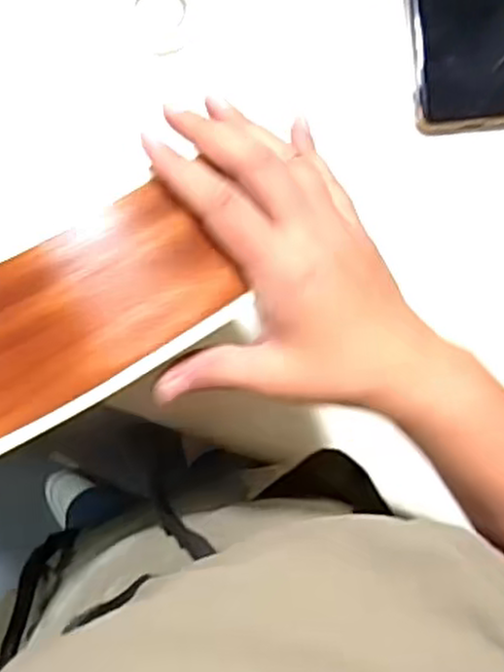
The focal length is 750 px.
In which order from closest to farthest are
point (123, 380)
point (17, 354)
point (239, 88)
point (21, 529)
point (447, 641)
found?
1. point (447, 641)
2. point (17, 354)
3. point (123, 380)
4. point (239, 88)
5. point (21, 529)

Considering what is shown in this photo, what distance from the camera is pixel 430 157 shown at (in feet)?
1.729

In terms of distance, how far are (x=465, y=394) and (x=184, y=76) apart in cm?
29.4

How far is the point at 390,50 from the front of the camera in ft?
1.717

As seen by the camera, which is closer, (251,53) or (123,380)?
(123,380)

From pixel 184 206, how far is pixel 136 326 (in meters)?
0.052

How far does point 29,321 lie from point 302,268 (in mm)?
109

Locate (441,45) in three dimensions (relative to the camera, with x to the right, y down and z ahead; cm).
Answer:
(12.3, -19.1, 52.0)

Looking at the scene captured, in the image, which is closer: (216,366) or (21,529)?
(216,366)

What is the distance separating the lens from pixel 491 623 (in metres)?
0.217

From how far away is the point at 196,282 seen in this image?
0.307 meters

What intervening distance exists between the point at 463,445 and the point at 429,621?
11.0 cm

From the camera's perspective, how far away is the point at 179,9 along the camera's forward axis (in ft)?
1.638

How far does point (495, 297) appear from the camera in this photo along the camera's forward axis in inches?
20.92

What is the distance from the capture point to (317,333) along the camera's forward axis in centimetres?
30.7

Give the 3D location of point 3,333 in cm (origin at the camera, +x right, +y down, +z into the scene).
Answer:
(-8.8, -0.1, 25.8)

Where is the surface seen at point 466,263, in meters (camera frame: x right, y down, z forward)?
(0.145, -0.048, 0.529)

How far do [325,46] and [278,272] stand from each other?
0.277 m

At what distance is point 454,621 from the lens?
221mm

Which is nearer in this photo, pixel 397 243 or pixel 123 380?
pixel 123 380

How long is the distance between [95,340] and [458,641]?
0.163 m

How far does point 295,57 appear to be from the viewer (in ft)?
1.698

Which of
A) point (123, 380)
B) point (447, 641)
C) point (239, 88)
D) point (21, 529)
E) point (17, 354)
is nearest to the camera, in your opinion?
point (447, 641)
